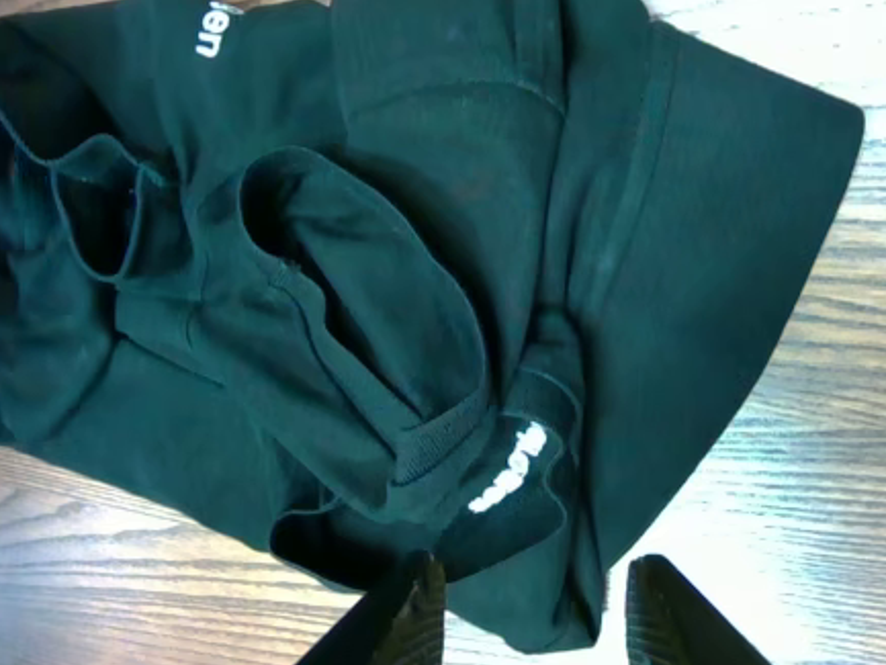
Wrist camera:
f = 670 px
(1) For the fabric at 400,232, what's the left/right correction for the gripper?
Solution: Left by 4.3 cm
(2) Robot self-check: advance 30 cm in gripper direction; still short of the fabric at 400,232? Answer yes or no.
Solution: No
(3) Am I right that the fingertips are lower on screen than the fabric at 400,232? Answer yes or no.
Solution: Yes
